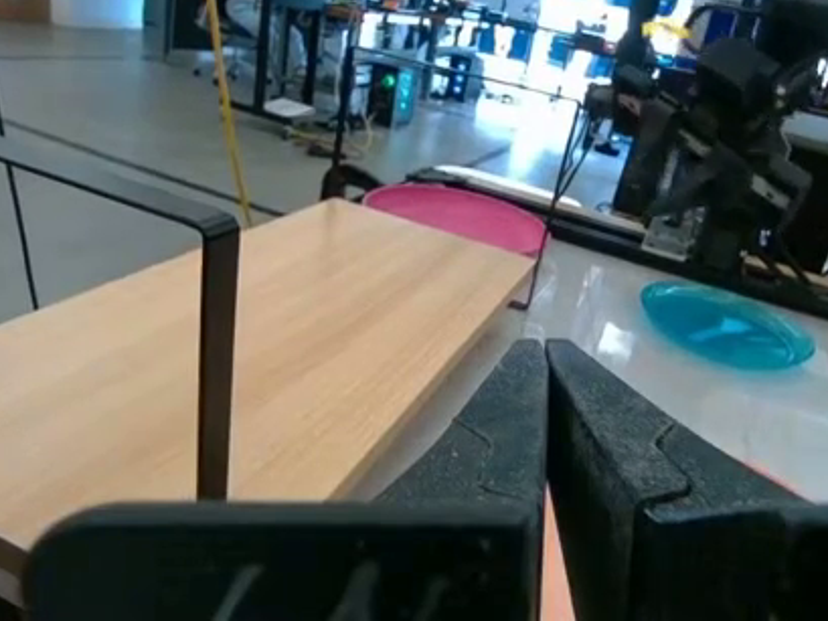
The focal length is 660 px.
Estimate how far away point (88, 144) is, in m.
3.34
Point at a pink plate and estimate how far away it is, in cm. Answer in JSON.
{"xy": [470, 215], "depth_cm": 66.1}
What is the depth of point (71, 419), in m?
0.29
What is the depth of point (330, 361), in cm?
36.8
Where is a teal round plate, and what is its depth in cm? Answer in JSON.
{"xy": [713, 320], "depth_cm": 61.6}
